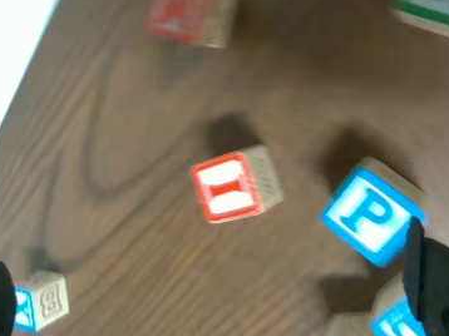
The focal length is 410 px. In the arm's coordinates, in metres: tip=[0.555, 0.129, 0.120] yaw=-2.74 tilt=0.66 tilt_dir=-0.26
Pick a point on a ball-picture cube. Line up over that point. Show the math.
Ball-picture cube: pixel (374, 207)
Spot straight below the gripper: (330, 200)
Error right in the image ≈ 0.024 m
Error up in the image ≈ 0.005 m
Image right, in the arm's axes = (cos(yaw), sin(yaw)) = (cos(-2.74), sin(-2.74)) = (-0.920, -0.391)
Image up, in the arm's axes = (-sin(yaw), cos(yaw)) = (0.391, -0.920)
Move = error right × image right + error up × image up = 0.024 × (-0.920, -0.391) + 0.005 × (0.391, -0.920) = (-0.020, -0.014) m
New position = tip + move = (0.555, 0.129) + (-0.020, -0.014) = (0.535, 0.115) m
Distance to move = √((-0.020)² + (-0.014)²) = 0.024 m
Lined up before moving (within 0.02 m)? 0.024 ≥ 0.02, so no
